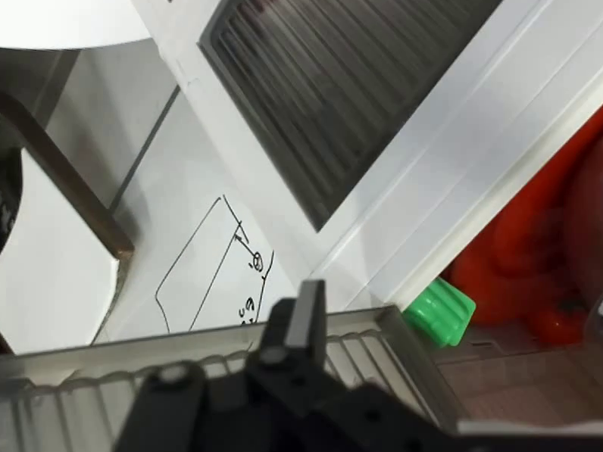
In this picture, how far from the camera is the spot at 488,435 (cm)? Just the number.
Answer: 8.3
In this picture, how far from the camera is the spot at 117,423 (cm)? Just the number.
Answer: 19.6
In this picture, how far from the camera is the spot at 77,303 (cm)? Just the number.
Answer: 118.3
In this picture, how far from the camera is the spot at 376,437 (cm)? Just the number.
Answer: 8.5
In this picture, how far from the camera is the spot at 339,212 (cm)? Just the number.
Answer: 30.2
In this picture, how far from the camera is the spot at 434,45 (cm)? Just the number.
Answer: 28.4
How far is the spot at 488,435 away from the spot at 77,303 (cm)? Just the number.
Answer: 120.5
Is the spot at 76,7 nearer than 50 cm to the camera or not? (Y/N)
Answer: N
